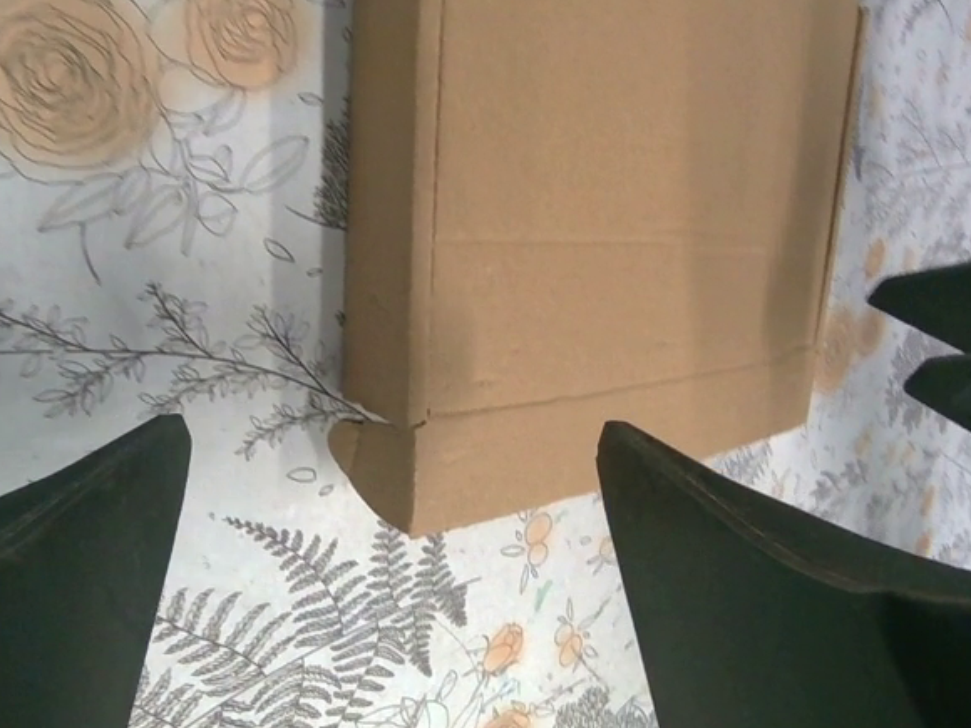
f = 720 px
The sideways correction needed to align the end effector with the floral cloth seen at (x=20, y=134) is 7.3cm to the left.
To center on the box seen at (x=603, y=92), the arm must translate right.
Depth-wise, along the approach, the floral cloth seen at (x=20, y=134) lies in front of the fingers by 3.9cm.
